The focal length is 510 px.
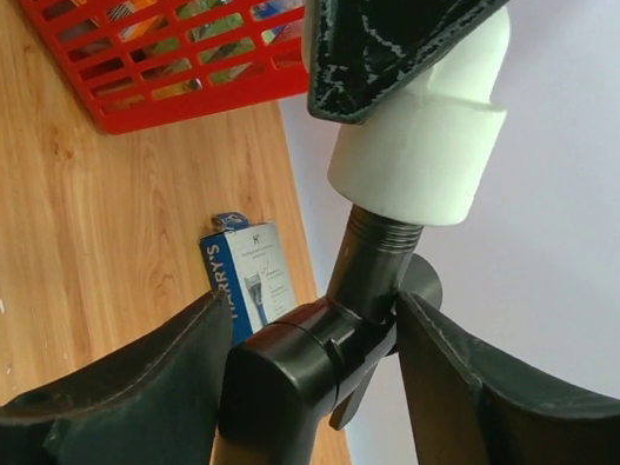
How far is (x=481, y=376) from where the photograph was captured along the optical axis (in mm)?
81

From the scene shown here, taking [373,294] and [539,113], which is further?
[539,113]

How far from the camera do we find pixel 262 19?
1.036 feet

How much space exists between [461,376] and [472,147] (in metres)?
0.053

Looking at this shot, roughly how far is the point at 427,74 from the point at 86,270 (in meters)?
0.324

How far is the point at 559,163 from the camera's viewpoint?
65.9 centimetres

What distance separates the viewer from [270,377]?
0.372ft

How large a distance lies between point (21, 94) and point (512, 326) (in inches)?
24.17

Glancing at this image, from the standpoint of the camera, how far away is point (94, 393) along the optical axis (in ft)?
0.243

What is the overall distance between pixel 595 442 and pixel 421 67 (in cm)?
7.4

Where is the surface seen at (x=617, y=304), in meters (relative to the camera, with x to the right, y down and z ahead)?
(0.390, 0.091, 0.629)

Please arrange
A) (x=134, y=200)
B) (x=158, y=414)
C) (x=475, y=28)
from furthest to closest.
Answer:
(x=134, y=200) → (x=475, y=28) → (x=158, y=414)

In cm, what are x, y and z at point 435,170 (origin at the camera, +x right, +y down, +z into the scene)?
(2.8, -1.4, 11.1)

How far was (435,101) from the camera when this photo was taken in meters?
0.106

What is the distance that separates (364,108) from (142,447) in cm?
7.6

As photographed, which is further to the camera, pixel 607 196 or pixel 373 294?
pixel 607 196

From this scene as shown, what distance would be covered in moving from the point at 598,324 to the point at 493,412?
0.671 metres

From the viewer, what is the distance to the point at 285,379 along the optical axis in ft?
0.367

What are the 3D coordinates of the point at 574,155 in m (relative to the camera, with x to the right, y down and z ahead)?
(0.346, -0.100, 0.653)

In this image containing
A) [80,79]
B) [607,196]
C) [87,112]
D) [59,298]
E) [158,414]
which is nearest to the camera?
[158,414]

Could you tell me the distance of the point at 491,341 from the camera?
0.682 meters

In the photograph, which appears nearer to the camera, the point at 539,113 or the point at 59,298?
the point at 59,298

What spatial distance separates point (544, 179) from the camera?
26.22 inches
